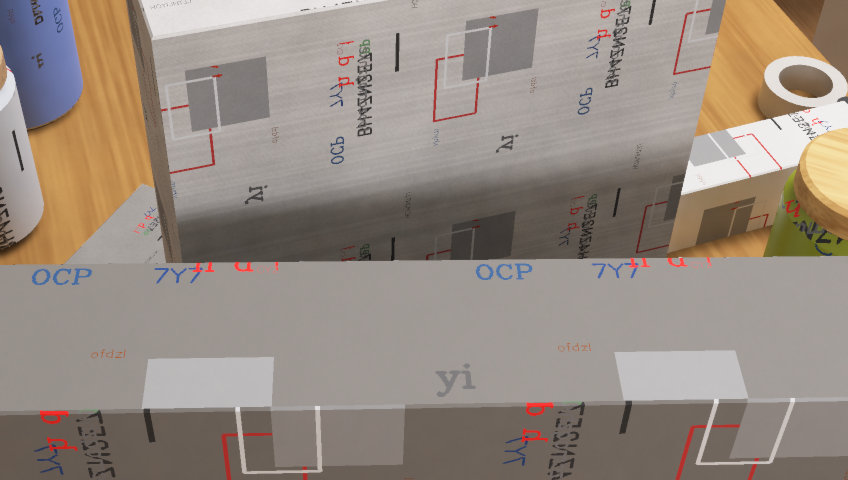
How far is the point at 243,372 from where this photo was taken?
0.363 m

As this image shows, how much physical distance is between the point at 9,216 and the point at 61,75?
0.110 m

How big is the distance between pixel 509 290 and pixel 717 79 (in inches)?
18.11

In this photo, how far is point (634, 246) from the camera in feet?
1.689

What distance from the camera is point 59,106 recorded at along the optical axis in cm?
74.9

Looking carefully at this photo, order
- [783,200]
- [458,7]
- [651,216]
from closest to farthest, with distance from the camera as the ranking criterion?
[458,7] < [651,216] < [783,200]

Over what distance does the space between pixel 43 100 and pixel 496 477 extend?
45.2 centimetres

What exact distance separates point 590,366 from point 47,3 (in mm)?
450

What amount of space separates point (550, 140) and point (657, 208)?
0.068 m

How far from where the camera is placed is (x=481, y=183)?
0.461 metres

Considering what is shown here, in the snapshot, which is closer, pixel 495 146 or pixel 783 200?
pixel 495 146

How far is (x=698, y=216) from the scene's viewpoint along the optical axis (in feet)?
2.246

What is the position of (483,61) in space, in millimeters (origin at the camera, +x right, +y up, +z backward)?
(19, 58, -422)

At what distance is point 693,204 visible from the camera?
0.676 m

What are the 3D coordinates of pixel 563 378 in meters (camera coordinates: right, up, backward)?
(0.039, -0.039, -0.365)

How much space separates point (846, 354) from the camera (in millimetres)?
375

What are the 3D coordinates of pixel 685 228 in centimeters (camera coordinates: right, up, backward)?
(13.7, 0.6, -68.8)

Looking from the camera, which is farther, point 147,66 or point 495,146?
point 495,146

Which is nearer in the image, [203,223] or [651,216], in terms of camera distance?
[203,223]

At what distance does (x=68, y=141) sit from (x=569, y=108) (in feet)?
1.276

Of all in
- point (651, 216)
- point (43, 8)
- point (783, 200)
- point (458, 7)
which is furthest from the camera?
point (43, 8)

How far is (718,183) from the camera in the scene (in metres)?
0.673

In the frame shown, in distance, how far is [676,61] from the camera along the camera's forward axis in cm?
45.2
